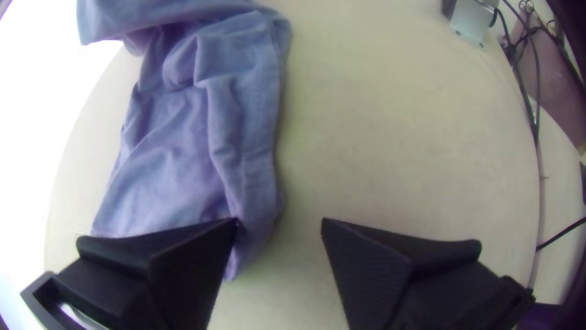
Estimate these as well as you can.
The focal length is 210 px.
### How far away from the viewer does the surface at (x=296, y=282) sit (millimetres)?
119

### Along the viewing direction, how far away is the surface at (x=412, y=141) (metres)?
0.128

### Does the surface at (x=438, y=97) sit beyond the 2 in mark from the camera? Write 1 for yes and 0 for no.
1

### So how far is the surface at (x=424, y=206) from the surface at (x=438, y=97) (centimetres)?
9.5

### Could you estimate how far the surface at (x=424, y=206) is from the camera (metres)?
0.113

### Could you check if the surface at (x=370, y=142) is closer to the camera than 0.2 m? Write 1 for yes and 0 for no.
1

